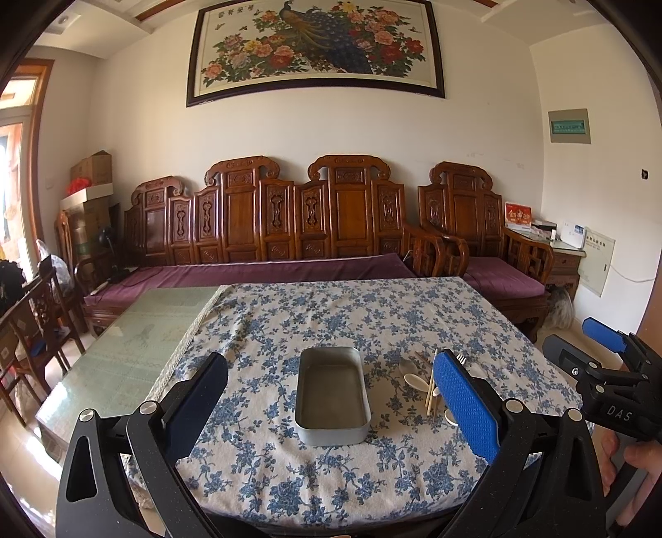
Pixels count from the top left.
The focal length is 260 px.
Question: Depth of the blue-flowered tablecloth at (339, 315) from the viewer?
Answer: roughly 75.4 centimetres

Question: How much more remote from the camera is the point at (384, 187) than the utensils at (422, 381)?
Answer: roughly 105.0 centimetres

Question: Distance from camera to the empty grey metal tray at (332, 396): does it exceed 30 centimetres? Yes or no?
Answer: yes

Question: The point at (284, 348) is how far from the camera?
Answer: roughly 61.0 centimetres

Question: Depth estimate for the point at (283, 419), please.
Answer: roughly 41.2 centimetres

Question: Between the point at (381, 173) and the point at (230, 432), what's closest to the camera?
Answer: the point at (230, 432)

Question: what is distance between the utensils at (422, 381) and the blue-flowered tablecloth at (339, 315)
Answer: roughly 34.2 centimetres

Question: Tell me the distance between the camera and the point at (232, 209).
Answer: roughly 152.7 centimetres

